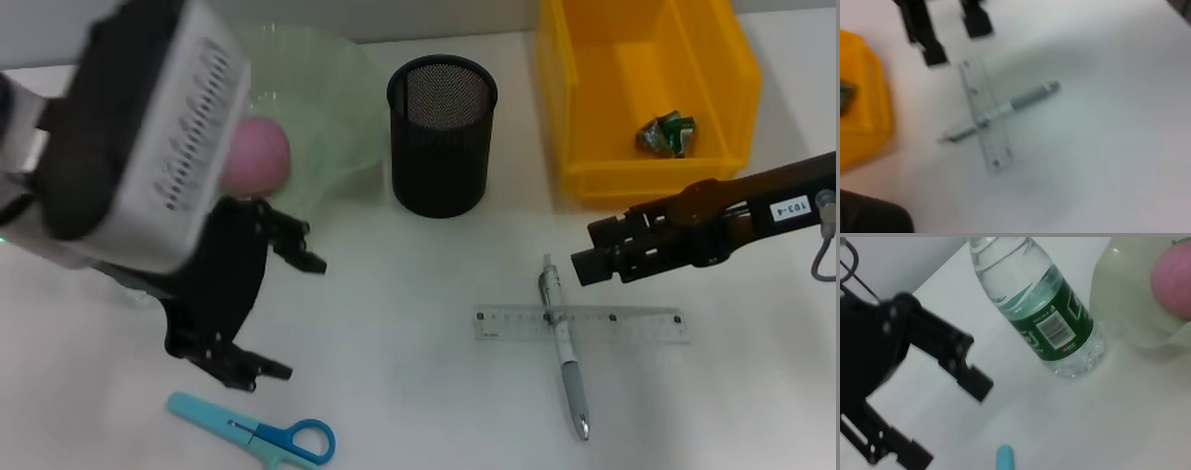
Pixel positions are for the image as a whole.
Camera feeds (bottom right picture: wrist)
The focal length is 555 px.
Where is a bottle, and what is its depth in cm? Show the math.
Pixel: (1033, 302)
Edge pixels: (996, 307), (1054, 265)
Apparent size = sqrt((1054 - 996)^2 + (307 - 265)^2) = 72 px
Real size: about 5.8 cm
Depth = focal length * real size / apparent size = 555 * 5.8 / 72 = 44.7 cm
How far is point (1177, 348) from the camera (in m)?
0.441
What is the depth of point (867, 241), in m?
0.841
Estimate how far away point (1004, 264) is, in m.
0.431
